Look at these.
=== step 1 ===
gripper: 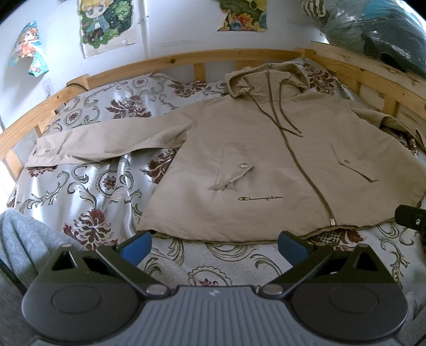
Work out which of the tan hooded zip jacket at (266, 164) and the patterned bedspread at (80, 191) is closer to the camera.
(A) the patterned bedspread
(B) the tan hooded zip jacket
A
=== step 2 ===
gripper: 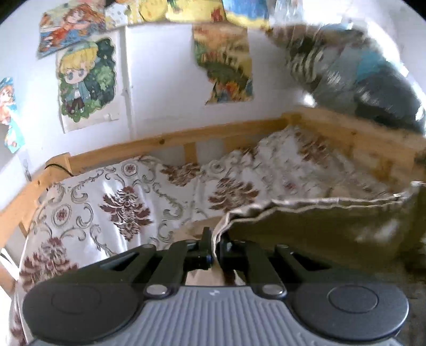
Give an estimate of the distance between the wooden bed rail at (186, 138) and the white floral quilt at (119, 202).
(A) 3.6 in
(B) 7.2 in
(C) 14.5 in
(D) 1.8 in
C
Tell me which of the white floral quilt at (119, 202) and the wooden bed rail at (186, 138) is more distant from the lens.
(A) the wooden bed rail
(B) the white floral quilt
A
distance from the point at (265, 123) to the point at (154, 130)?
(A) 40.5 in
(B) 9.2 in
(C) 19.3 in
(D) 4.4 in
C
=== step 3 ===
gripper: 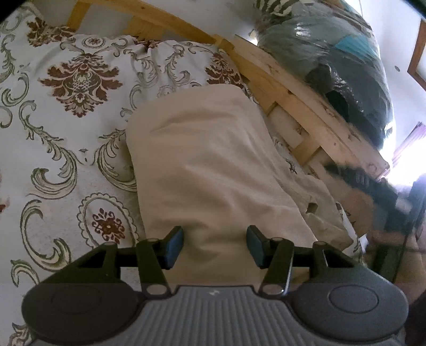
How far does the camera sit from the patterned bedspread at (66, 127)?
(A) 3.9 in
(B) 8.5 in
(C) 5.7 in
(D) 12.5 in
B
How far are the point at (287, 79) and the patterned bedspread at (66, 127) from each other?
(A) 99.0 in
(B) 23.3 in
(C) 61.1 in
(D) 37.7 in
B
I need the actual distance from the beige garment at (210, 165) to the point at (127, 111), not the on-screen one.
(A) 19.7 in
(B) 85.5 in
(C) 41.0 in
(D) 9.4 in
D
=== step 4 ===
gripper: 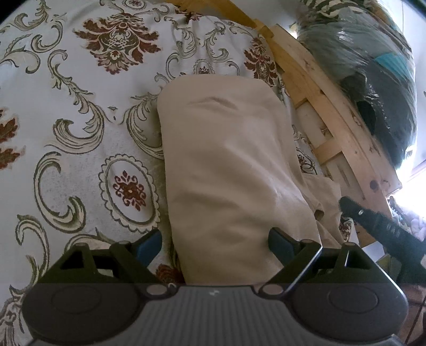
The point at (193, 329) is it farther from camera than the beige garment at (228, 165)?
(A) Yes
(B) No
B
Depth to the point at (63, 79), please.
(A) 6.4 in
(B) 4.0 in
A
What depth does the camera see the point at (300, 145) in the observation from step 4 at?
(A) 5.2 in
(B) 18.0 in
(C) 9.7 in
B
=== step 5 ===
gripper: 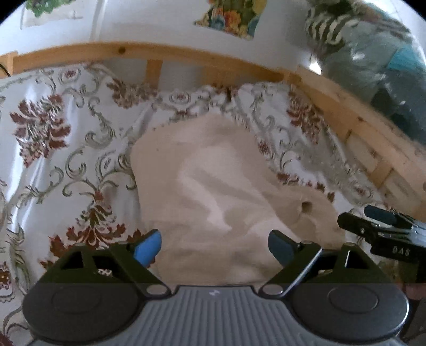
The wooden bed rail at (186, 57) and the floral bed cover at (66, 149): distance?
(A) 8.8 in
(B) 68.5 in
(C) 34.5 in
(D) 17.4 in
D
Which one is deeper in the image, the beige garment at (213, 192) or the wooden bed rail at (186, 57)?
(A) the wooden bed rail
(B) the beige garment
A
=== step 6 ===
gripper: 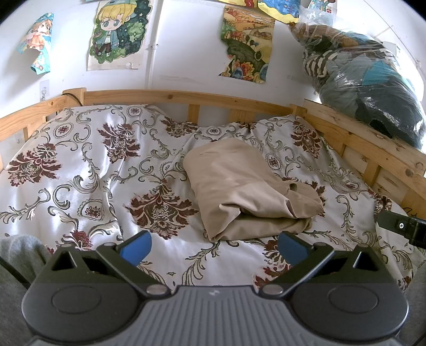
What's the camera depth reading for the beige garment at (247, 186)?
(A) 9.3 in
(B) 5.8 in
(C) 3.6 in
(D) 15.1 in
D
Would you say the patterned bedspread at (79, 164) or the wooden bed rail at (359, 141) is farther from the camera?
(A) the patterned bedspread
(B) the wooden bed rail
B
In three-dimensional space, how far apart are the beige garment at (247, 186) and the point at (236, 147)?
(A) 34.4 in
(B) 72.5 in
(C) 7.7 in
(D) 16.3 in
C
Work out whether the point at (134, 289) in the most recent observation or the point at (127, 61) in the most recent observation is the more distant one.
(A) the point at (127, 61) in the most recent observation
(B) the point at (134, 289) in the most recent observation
A
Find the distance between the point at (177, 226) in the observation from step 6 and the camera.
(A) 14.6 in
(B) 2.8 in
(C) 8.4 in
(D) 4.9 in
A
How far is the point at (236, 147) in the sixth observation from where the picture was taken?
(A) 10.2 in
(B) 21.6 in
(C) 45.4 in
B
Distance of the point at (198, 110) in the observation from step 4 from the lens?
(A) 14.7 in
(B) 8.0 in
B
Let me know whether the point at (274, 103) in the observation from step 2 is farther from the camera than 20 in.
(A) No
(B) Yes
B
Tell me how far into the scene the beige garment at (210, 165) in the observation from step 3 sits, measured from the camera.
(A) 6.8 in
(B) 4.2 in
A
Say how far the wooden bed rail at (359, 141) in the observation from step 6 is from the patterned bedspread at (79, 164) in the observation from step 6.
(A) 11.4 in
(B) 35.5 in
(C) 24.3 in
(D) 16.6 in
B
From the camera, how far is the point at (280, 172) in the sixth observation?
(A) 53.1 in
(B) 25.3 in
B
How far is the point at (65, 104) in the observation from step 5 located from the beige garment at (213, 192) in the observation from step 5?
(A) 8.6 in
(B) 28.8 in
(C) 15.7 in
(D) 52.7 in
C
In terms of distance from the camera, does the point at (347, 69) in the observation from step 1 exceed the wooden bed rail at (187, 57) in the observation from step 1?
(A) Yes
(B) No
B
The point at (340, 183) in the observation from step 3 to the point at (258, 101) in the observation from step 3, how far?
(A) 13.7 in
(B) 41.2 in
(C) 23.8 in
A
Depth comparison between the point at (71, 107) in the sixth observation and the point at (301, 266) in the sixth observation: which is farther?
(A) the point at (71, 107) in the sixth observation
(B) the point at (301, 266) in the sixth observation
A
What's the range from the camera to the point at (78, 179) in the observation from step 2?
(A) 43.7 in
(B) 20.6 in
B
